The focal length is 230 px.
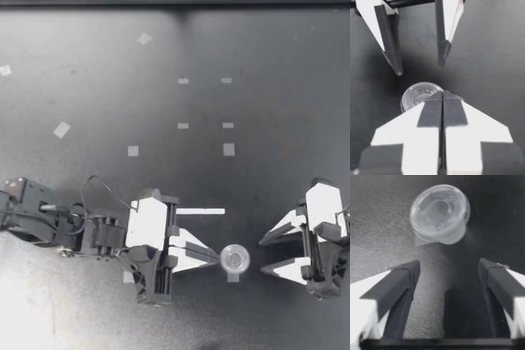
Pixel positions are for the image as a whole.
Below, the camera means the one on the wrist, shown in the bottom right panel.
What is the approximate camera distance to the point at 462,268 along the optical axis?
0.16m

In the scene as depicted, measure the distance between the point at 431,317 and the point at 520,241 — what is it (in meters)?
0.08

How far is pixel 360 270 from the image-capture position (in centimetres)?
19.0

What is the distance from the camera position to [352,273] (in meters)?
0.19

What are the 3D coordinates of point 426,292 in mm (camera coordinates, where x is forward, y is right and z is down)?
(163, -8, 21)

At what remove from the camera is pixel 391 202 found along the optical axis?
20.6 cm

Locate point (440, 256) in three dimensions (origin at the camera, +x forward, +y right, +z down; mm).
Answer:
(170, 2, -4)

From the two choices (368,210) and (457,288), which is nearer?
(457,288)

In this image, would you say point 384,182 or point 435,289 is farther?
point 384,182

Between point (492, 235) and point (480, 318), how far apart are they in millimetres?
58

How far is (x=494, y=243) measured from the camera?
159mm

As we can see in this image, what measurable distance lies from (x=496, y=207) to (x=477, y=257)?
4.0cm

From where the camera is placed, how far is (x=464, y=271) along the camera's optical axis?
15.9 centimetres

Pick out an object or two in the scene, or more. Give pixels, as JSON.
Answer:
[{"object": "cup", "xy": [440, 211]}]

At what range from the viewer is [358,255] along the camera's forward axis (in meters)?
0.20

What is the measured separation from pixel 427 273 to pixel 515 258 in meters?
0.06

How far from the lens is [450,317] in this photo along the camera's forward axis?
15.1 centimetres
